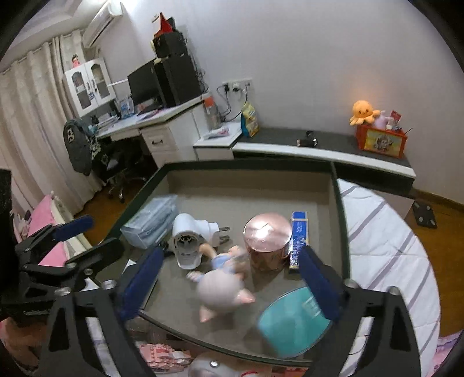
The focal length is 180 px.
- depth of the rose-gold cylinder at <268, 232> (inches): 6
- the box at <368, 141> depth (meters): 0.77
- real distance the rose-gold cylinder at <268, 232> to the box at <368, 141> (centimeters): 105
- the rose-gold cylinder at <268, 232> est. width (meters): 0.04
